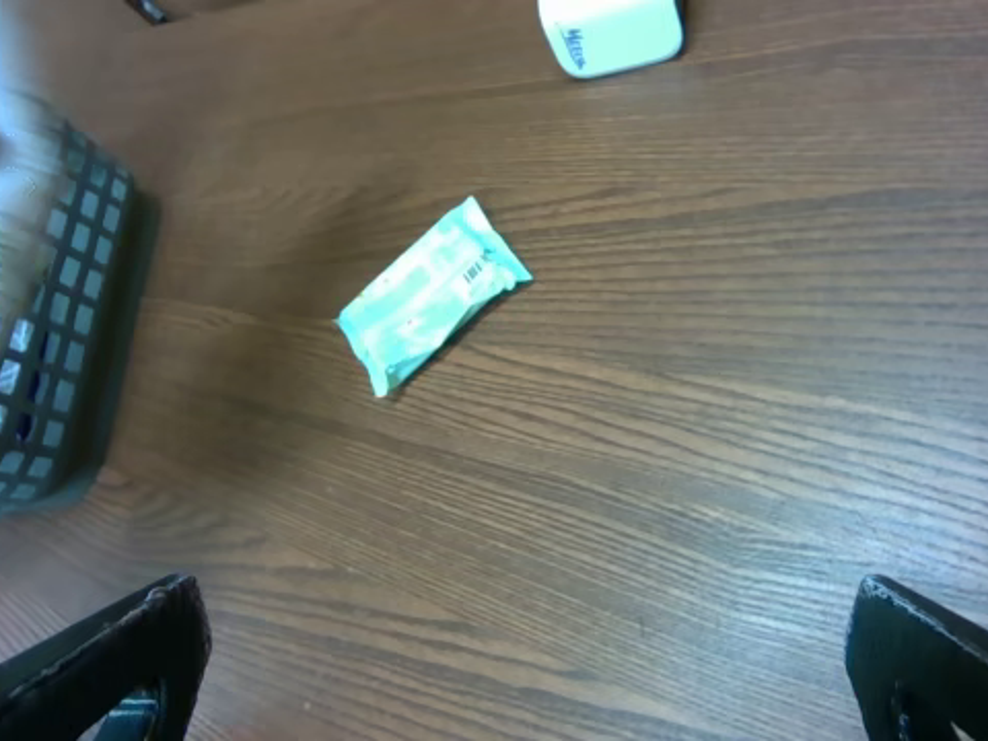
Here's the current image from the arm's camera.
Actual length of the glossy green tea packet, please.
12.8 centimetres.

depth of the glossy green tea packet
44.7 centimetres.

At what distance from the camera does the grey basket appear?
55.5 centimetres.

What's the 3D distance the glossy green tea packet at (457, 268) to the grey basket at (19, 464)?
42.1 centimetres.

